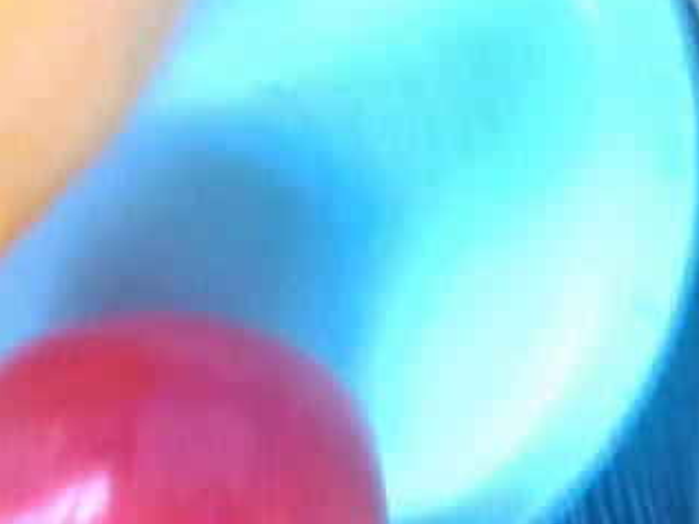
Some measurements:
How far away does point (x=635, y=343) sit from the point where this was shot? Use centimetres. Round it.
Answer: 28 centimetres
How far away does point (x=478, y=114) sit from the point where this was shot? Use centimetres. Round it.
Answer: 27 centimetres
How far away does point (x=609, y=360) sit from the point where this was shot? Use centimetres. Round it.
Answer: 28 centimetres
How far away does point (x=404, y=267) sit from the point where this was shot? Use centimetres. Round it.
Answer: 27 centimetres
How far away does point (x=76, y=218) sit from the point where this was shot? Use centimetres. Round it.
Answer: 26 centimetres
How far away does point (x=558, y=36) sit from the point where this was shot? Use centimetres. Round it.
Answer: 27 centimetres
